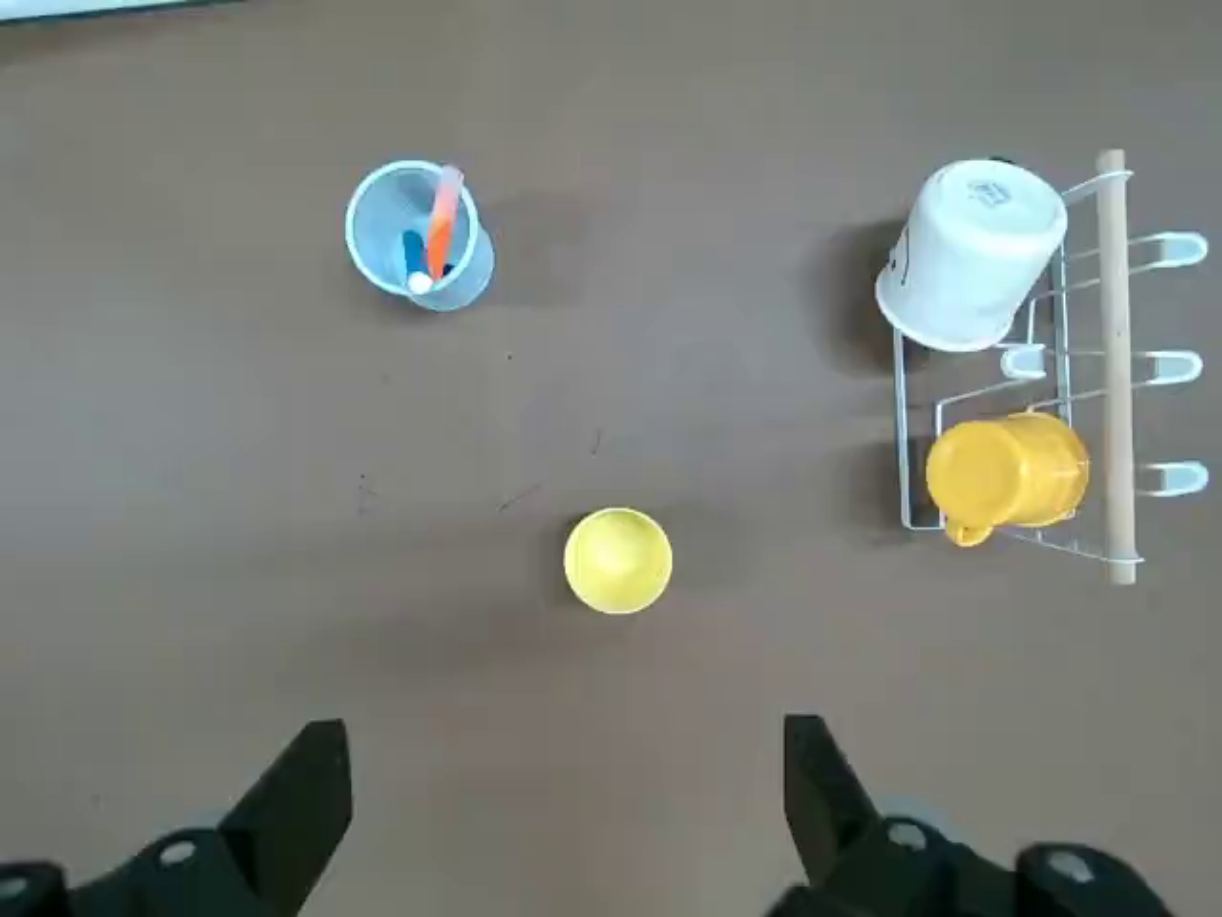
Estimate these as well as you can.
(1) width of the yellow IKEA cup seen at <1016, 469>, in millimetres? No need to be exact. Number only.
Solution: 98
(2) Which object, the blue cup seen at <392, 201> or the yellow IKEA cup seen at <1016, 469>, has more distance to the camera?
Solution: blue cup
